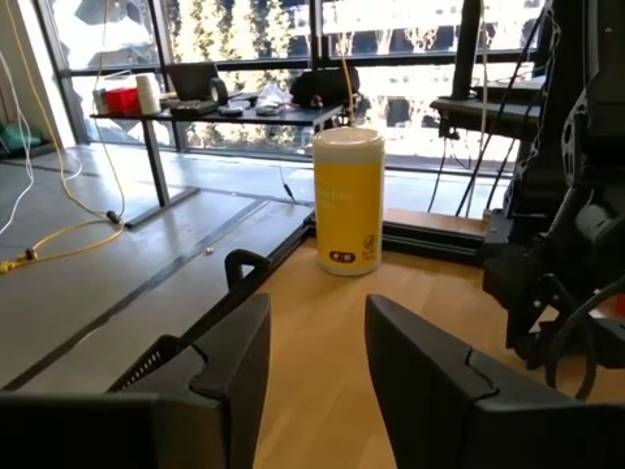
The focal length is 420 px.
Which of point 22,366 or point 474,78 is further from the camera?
point 22,366

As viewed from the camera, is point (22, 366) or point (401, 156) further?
point (401, 156)

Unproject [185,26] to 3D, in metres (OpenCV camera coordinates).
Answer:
(-1.096, -1.787, 3.543)

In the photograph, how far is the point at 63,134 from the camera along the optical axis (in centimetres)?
435.4

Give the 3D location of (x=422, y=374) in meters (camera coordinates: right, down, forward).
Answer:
(0.019, 0.024, 0.074)

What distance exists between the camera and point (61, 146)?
4.45 meters

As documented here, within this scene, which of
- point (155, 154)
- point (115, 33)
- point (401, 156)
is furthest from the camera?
point (115, 33)

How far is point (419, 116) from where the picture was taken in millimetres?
3151

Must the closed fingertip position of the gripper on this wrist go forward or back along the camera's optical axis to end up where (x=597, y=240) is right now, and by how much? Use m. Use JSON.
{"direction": "forward", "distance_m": 0.232}

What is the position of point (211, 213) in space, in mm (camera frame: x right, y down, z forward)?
(-723, -153, 2956)

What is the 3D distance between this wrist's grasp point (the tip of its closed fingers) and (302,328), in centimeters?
47.0

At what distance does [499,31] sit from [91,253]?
2.77 metres

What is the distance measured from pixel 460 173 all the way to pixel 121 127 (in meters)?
3.38

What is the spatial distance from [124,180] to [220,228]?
146.4cm

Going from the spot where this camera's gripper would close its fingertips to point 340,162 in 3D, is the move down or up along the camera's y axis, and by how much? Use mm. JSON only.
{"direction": "up", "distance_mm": 121}

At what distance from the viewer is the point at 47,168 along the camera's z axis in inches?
158.84

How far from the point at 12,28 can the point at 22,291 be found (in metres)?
3.12

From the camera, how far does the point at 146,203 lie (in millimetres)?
3168

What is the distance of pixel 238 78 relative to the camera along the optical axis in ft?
11.70

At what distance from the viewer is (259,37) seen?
3.35m

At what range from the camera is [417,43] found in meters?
2.94

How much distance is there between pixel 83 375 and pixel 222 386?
1854 mm

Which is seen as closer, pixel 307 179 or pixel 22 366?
pixel 22 366

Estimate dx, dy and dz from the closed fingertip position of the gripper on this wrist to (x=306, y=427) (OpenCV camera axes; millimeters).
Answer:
(-8, 178, 321)

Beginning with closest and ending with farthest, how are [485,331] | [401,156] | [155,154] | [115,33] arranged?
[485,331] → [155,154] → [401,156] → [115,33]

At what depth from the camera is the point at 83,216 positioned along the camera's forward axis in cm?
298.4

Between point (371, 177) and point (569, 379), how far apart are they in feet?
1.10
